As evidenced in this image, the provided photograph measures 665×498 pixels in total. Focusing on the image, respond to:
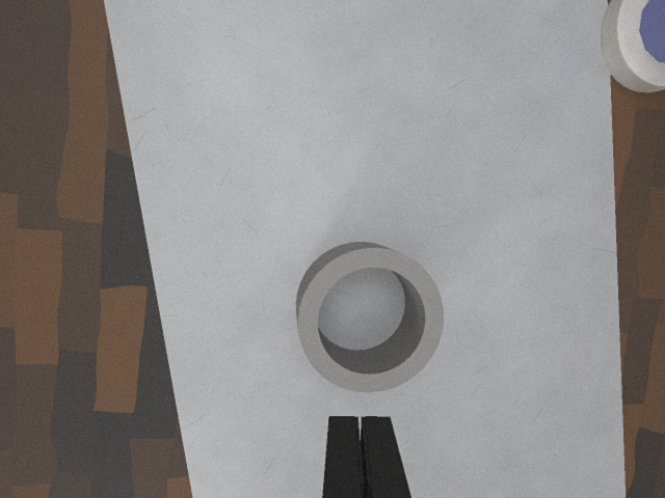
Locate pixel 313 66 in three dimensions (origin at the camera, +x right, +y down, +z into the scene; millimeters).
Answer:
(-14, -137, 301)

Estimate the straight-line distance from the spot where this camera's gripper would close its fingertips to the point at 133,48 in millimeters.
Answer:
297

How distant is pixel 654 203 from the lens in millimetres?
348

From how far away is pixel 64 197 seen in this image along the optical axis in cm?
29.1

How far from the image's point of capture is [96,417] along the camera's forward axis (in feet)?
1.017

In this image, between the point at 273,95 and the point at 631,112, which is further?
the point at 631,112

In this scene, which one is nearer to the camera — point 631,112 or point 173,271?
point 173,271

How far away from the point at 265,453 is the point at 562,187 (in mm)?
331

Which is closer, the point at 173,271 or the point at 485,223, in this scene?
the point at 173,271

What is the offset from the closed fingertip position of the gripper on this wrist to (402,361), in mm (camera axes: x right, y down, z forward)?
(41, 12, 144)

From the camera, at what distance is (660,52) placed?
0.997 ft

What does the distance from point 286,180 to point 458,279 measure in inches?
6.41

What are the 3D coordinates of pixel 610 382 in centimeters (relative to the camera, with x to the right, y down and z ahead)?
(25.0, 12.0, 36.1)

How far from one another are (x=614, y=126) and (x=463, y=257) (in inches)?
6.65

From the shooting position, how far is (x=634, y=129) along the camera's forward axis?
13.32 inches

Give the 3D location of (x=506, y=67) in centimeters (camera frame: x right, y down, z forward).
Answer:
(13.8, -14.4, 31.9)

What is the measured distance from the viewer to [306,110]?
304 mm

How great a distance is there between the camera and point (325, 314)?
32.3cm

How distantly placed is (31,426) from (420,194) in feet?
1.146

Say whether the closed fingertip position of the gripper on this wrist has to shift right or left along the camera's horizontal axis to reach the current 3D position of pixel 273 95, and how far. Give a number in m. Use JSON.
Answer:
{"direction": "left", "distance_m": 0.053}

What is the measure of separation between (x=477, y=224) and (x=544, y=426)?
0.194m

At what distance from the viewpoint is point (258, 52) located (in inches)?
11.63

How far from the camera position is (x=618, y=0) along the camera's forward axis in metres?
0.312

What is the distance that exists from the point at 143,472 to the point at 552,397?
0.350 metres
